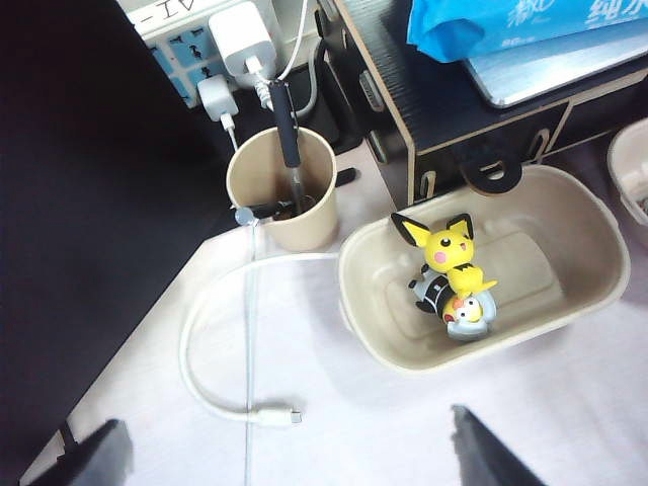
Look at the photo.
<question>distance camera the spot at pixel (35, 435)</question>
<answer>296 millimetres</answer>
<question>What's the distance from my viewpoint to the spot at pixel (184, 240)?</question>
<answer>334 millimetres</answer>
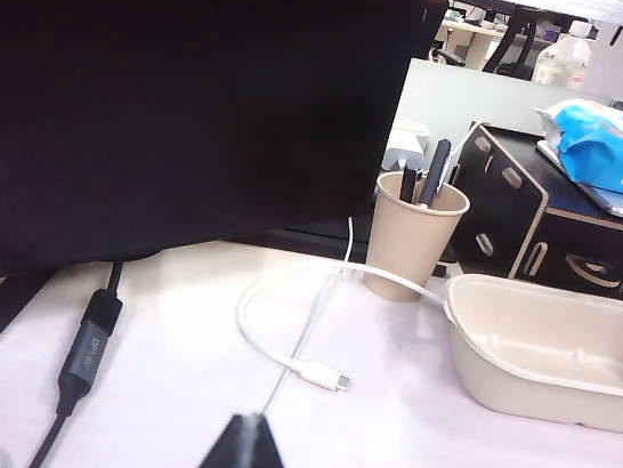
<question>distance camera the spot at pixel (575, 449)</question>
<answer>335 millimetres</answer>
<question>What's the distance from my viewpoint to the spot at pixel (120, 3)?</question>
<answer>251 millimetres</answer>
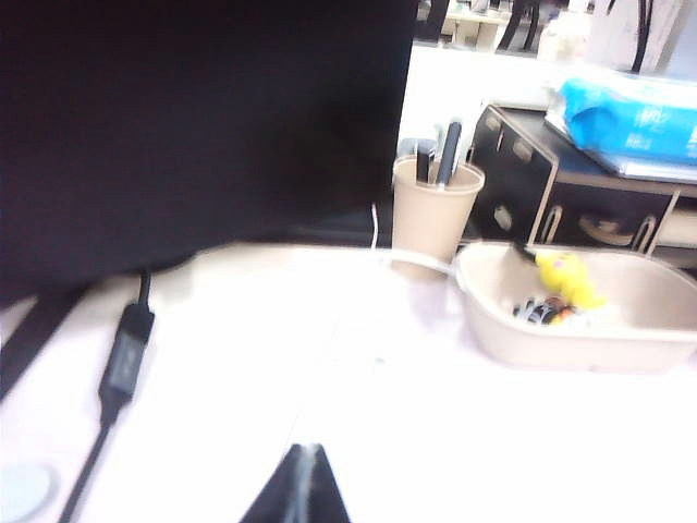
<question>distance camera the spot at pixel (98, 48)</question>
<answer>242 millimetres</answer>
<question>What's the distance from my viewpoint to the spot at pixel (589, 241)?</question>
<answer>412 millimetres</answer>
